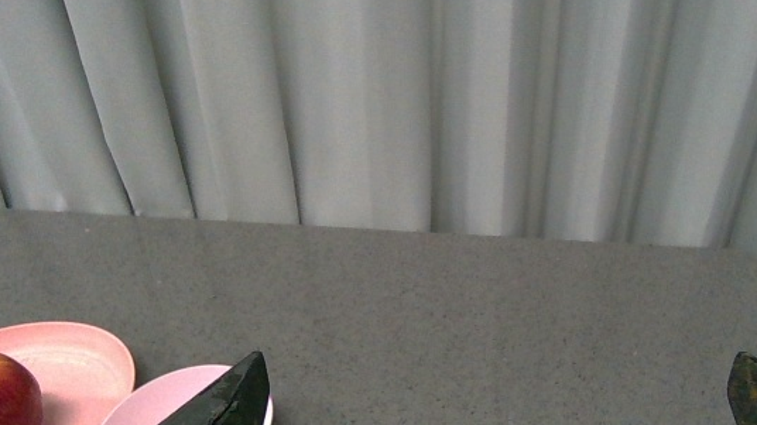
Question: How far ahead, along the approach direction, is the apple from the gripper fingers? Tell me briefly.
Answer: The apple lies ahead of the gripper tips, along the gripper axis, by 21.7 cm.

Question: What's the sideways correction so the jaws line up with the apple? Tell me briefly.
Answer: Relative to the jaws, the side-to-side position of the apple is 31.9 cm left.

